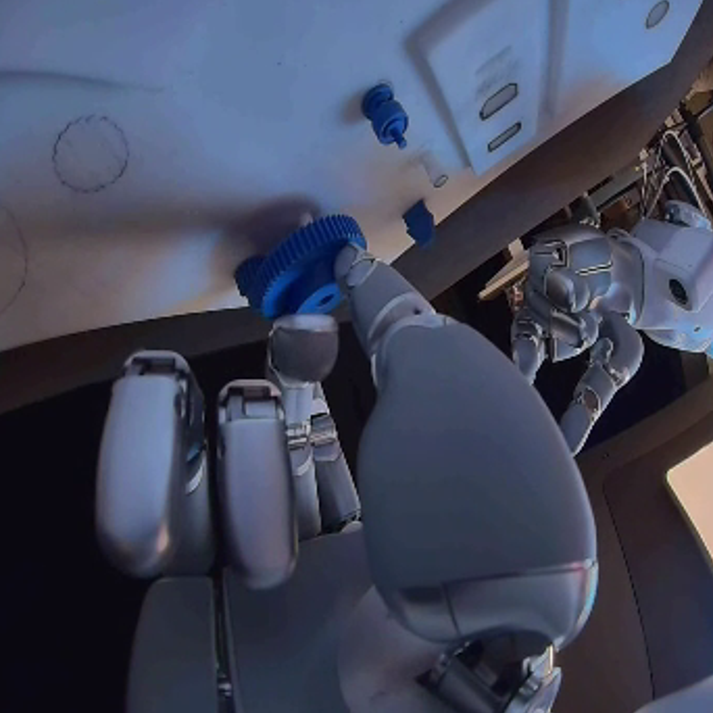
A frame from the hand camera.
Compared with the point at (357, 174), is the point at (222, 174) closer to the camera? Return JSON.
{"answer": true}
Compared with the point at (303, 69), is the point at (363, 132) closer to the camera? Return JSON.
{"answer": false}
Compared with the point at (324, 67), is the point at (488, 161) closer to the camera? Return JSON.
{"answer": false}
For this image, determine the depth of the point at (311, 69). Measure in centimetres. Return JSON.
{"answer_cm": 7.1}
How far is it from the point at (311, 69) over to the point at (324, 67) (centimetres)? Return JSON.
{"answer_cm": 0.4}
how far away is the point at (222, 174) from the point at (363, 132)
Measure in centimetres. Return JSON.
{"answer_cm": 6.0}
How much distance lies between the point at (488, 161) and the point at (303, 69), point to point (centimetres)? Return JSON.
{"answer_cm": 14.2}
